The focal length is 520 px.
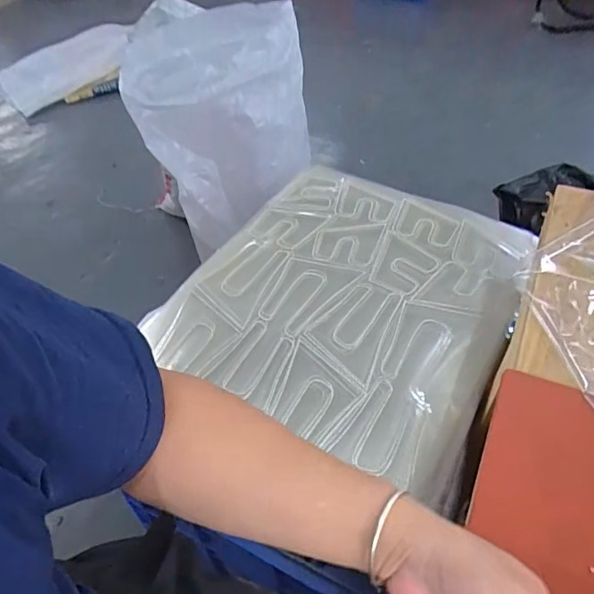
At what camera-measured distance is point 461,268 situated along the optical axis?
2.592 feet

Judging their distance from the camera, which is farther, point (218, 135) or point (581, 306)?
point (218, 135)

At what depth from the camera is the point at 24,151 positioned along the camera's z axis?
2431 millimetres

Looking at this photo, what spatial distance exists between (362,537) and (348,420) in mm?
341

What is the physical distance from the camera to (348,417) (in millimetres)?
657

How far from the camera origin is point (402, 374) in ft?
2.222

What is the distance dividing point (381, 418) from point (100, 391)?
0.457 m

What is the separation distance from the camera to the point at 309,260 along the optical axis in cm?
83.2

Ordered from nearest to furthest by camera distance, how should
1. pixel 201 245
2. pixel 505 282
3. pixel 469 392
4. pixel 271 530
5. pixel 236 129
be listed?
pixel 271 530 → pixel 469 392 → pixel 505 282 → pixel 236 129 → pixel 201 245

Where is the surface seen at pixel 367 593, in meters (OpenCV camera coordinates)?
(0.086, 0.360, 0.635)

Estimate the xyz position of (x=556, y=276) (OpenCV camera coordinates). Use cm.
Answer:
(28.9, -2.3, 58.3)

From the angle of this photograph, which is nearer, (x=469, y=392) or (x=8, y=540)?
(x=8, y=540)

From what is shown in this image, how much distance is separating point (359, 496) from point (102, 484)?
5.89 inches

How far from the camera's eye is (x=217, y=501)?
33.3cm

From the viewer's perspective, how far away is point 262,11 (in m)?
1.060

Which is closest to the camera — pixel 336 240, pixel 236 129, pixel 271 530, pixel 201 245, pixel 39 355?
pixel 39 355

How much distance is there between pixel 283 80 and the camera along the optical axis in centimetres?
109.0

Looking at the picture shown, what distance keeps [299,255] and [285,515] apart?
55.4 cm

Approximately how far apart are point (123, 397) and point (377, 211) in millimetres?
688

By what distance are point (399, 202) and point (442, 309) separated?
256mm

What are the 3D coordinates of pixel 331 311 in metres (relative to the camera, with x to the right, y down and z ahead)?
(0.050, 0.021, 0.758)

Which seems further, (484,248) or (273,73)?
(273,73)

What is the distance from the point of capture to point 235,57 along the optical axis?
40.05 inches
